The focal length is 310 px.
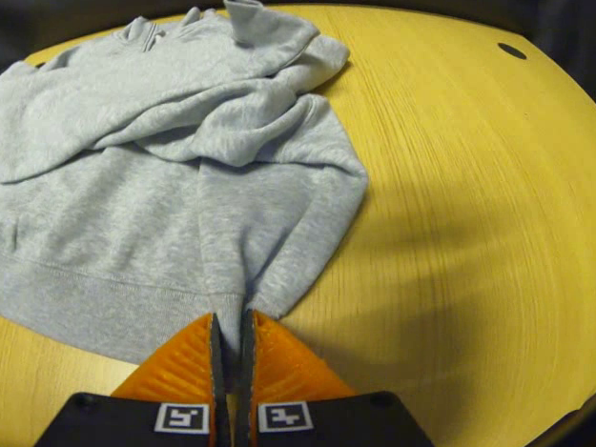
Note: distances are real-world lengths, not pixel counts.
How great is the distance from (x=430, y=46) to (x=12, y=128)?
0.526 m

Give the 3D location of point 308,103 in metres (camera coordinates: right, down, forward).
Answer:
(0.011, -0.102, 0.216)

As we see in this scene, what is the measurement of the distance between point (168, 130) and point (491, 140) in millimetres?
278

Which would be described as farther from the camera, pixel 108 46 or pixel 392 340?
pixel 108 46

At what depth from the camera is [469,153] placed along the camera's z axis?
22.2cm

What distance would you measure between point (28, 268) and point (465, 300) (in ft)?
0.948

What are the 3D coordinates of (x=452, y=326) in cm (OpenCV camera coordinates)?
(9.3, 6.8, 15.3)

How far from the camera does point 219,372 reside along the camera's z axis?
98 mm

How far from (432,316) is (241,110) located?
7.45 inches

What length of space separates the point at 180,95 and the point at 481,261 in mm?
247

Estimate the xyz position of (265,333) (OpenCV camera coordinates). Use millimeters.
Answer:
(-13, 57, 131)

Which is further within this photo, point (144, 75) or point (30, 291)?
point (144, 75)

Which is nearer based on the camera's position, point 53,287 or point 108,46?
point 53,287

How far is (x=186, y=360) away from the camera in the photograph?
102 millimetres

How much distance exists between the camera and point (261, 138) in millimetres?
194

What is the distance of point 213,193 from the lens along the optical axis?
18.9 cm

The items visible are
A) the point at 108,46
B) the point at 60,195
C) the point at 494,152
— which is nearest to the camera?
the point at 60,195

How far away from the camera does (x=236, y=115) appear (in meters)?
0.189

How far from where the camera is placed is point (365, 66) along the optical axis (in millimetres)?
291

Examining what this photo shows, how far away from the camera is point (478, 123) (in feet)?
0.797

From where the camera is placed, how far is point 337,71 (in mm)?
267

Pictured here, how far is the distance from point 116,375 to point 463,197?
258 millimetres

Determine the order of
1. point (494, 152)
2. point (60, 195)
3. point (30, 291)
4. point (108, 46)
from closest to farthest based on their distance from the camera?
point (30, 291)
point (60, 195)
point (494, 152)
point (108, 46)
